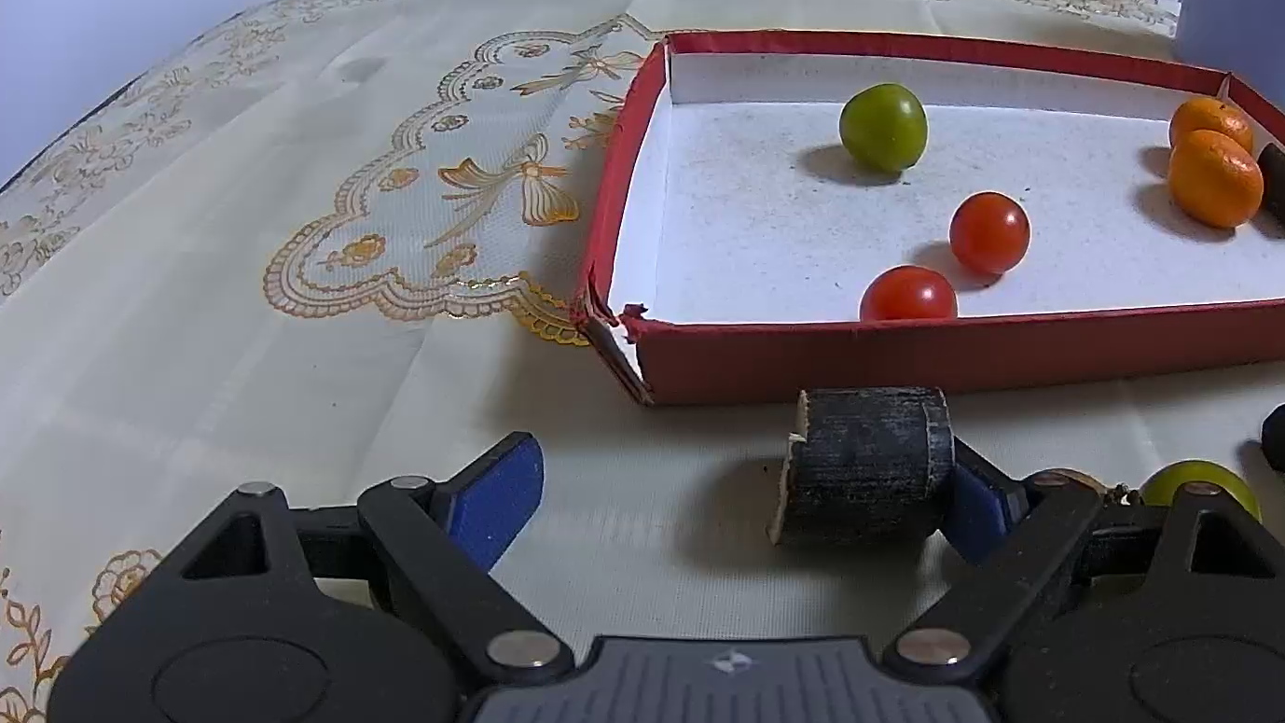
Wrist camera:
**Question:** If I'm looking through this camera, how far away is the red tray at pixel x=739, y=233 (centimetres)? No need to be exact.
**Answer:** 24

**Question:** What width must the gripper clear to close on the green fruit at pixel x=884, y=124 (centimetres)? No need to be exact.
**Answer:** 3

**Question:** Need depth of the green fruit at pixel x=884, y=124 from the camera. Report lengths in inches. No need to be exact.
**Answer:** 10

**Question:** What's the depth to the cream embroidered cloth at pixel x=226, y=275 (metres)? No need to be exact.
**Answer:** 0.22

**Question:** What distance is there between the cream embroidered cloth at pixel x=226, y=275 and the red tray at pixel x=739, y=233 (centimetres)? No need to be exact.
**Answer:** 20

